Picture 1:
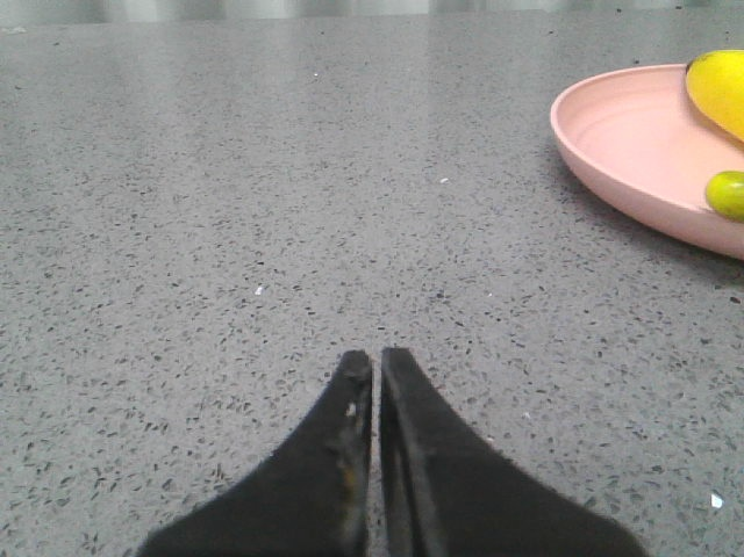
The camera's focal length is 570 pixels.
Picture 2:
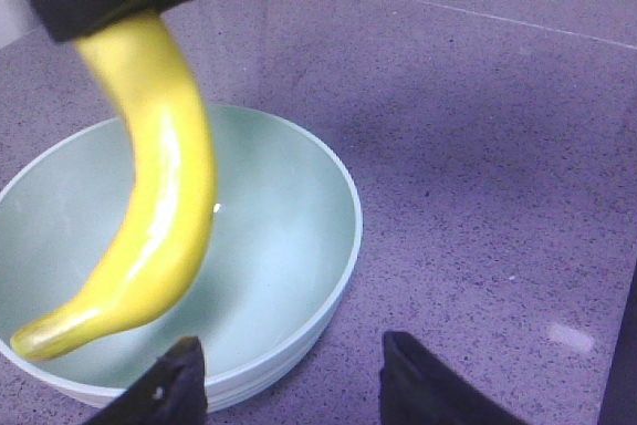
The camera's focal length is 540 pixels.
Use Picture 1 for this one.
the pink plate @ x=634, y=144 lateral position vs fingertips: 146 mm to the right
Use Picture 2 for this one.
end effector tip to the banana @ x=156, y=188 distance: 100 mm
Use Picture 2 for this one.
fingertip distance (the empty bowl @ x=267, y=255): 246 mm
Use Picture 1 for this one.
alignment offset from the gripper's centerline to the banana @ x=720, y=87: 185 mm to the right; 48 mm up
